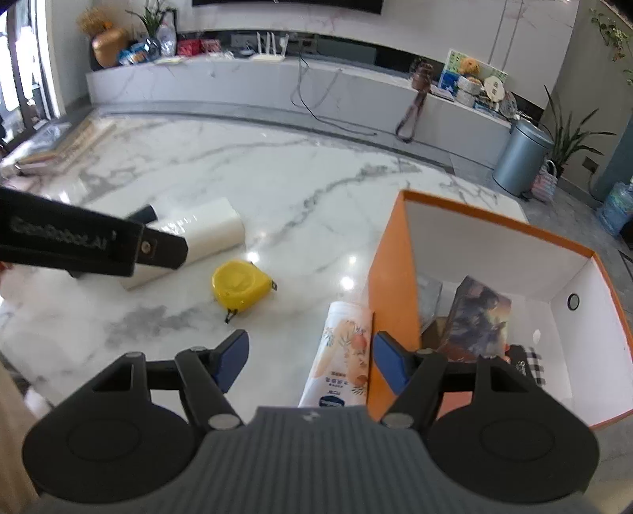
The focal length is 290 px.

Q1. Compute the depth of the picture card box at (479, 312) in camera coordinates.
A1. 23.2 centimetres

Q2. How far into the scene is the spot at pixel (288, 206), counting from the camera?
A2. 40.1 centimetres

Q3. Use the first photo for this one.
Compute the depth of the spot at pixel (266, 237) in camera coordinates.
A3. 35.9 centimetres

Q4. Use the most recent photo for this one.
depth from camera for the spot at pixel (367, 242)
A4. 37.1 centimetres

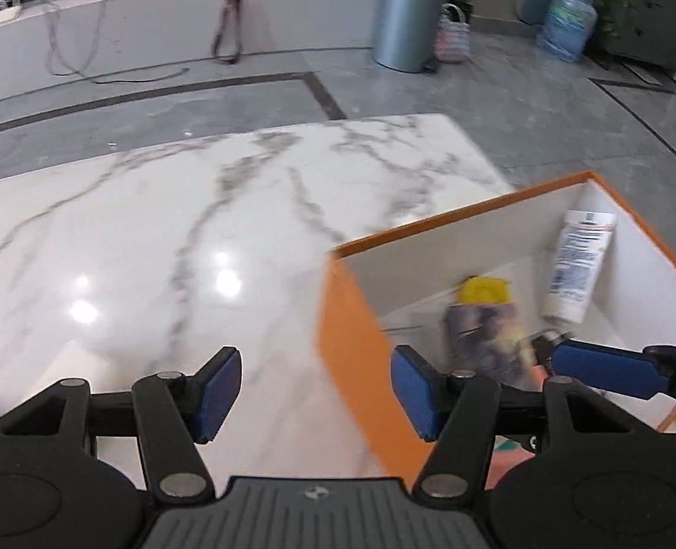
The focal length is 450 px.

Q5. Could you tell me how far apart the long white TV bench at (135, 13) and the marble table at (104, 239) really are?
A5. 130.0 centimetres

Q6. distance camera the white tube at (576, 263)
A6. 38.4 centimetres

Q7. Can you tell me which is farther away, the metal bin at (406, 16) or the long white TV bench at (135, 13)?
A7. the metal bin

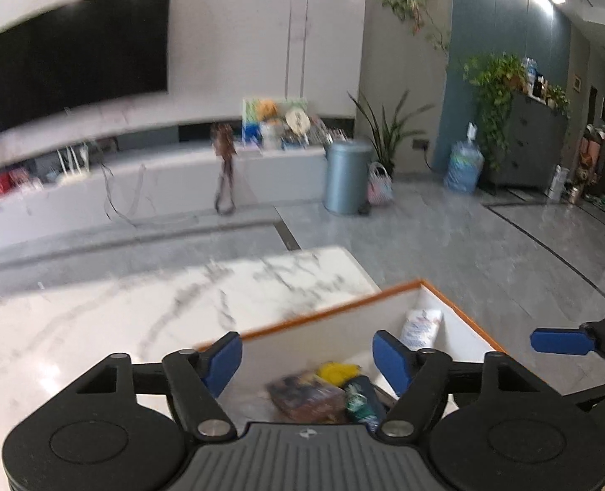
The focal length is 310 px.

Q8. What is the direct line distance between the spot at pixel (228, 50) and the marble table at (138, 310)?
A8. 162.3 centimetres

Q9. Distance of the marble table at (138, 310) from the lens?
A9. 46.8 centimetres

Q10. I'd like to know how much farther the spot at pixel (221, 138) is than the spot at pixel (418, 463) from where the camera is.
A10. 155.4 centimetres

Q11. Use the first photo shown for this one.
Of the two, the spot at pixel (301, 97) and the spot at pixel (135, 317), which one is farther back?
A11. the spot at pixel (301, 97)

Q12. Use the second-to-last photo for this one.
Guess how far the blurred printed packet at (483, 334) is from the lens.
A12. 30.5 centimetres

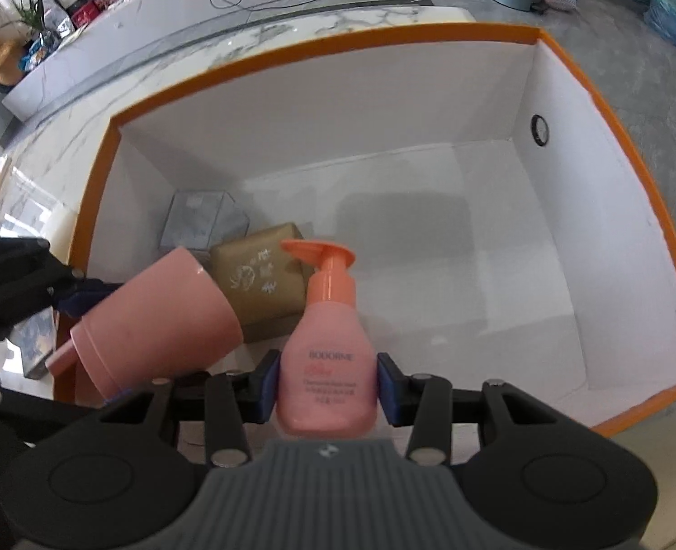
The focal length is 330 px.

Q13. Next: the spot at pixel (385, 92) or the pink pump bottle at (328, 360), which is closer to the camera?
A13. the pink pump bottle at (328, 360)

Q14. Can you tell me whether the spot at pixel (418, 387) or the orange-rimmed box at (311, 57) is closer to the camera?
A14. the spot at pixel (418, 387)

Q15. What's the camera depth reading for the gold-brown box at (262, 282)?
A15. 19.1 centimetres

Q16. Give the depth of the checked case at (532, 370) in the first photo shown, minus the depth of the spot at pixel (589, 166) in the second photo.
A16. -114.1 centimetres

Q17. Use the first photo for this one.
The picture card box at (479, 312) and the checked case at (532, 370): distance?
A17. 11.9 centimetres

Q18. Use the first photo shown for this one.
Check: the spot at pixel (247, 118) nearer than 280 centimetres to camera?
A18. yep

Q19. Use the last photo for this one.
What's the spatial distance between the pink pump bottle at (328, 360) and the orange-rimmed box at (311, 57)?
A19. 16.6 centimetres

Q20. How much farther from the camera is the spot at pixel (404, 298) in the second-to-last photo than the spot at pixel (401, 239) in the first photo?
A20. 16.2 centimetres

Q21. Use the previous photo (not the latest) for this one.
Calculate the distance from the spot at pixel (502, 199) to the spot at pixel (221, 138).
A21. 229.7 centimetres

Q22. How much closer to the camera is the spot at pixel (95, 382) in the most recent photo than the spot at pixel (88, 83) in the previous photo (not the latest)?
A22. 113.1 centimetres

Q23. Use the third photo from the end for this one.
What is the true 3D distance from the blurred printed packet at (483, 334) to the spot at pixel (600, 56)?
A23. 279.2 centimetres

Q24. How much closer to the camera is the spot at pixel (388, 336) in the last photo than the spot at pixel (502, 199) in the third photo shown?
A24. 210.1 centimetres

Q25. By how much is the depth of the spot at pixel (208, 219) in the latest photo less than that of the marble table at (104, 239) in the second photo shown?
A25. 18.6 centimetres

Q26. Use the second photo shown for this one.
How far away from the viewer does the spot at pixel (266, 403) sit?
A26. 32.6 centimetres

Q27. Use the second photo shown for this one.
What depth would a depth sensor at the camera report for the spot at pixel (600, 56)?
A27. 217.6 centimetres

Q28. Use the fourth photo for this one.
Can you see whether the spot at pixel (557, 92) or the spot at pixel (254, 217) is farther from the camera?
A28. the spot at pixel (254, 217)

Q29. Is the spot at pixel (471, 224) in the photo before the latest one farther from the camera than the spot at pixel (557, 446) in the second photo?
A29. yep

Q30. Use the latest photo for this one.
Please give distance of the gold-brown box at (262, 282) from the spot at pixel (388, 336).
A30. 8.6 centimetres

